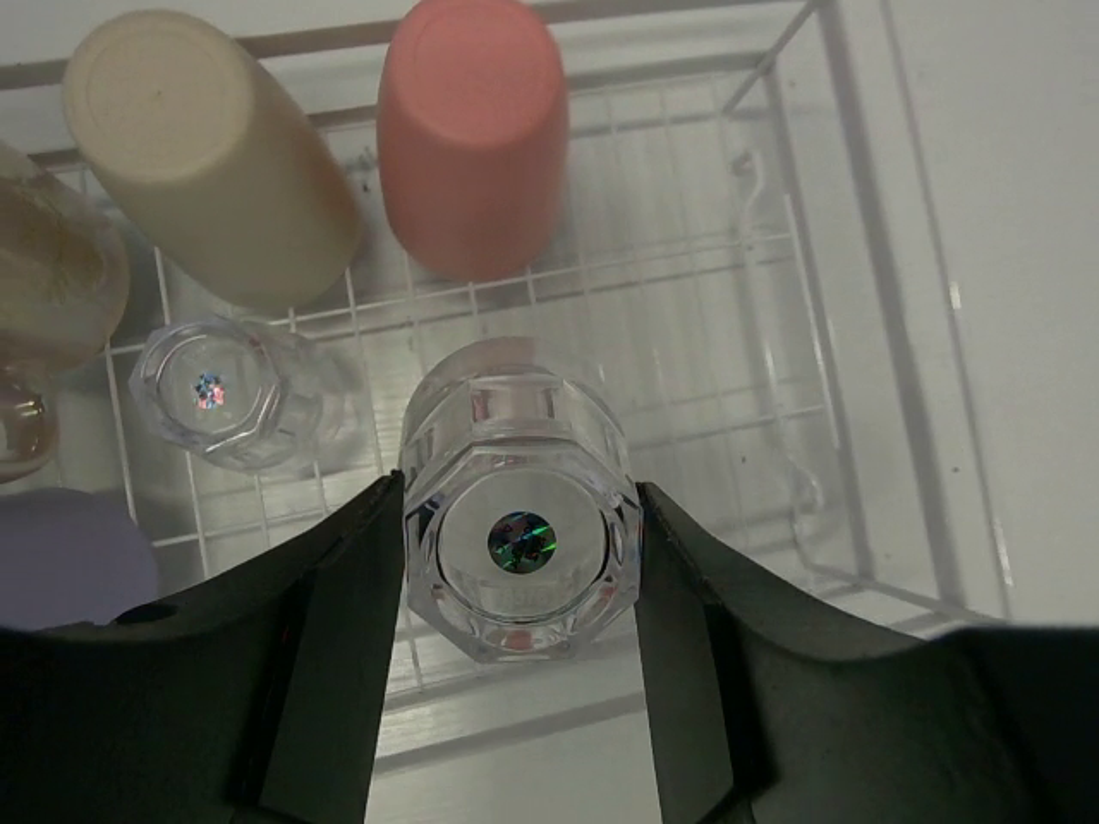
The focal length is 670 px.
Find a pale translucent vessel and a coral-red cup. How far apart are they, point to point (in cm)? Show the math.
Pale translucent vessel: pixel (45, 284), depth ≈ 23.3 cm
Coral-red cup: pixel (476, 138), depth ≈ 19.9 cm
Offset across the image ≈ 15.9 cm
Depth offset = 23.3 - 19.9 = 3.4 cm
Distance = √(offset across the image² + depth offset²) = √(15.9² + 3.4²) = 16.3 cm
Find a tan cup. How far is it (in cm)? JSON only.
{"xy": [206, 163], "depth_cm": 18.9}
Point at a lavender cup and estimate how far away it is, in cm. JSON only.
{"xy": [62, 558], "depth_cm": 21.7}
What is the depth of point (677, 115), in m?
0.369
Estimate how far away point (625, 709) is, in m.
0.345
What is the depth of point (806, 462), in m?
0.365
